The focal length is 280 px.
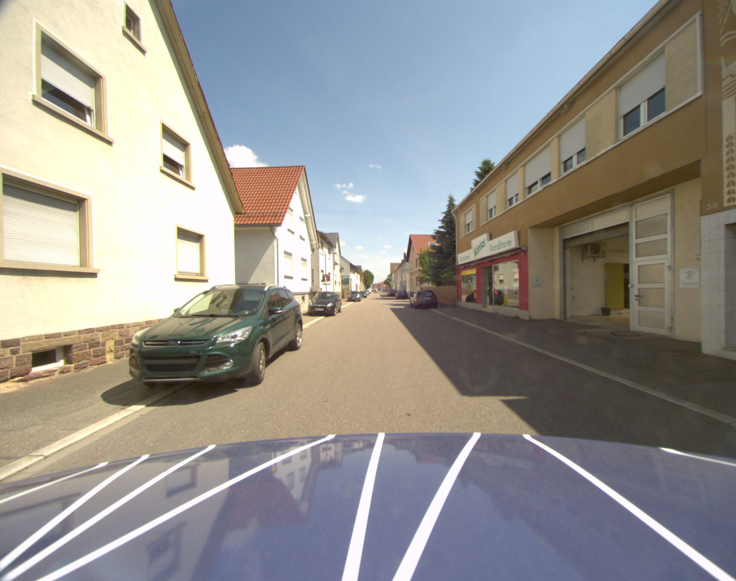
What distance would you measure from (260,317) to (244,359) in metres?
1.13

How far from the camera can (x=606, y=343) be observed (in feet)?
24.2

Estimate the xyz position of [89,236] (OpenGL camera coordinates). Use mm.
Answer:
(-5468, 1060, -5853)

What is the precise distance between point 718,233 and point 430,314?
1369cm

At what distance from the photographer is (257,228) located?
1471 centimetres

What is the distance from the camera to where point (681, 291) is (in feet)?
21.9

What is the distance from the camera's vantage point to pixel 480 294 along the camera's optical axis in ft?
56.3

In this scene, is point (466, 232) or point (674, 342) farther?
point (466, 232)

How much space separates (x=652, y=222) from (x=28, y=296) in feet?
44.9

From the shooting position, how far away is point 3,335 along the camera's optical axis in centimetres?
458

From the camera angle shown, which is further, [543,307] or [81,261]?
[543,307]

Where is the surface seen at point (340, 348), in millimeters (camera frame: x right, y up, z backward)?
(-760, -1661, -8050)

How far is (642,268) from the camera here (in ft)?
25.2

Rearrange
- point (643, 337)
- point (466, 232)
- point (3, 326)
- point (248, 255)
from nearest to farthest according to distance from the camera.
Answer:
point (3, 326), point (643, 337), point (248, 255), point (466, 232)

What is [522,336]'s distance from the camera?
29.7ft

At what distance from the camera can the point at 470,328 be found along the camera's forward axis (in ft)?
37.9

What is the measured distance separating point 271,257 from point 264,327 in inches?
420

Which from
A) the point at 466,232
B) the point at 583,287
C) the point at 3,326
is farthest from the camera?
the point at 466,232

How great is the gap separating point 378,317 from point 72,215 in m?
12.4

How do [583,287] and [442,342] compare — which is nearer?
[442,342]

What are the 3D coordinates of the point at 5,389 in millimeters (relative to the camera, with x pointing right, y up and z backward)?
(-5495, -1504, -4566)

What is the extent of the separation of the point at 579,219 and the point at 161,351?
40.1ft

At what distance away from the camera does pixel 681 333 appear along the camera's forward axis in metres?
6.69
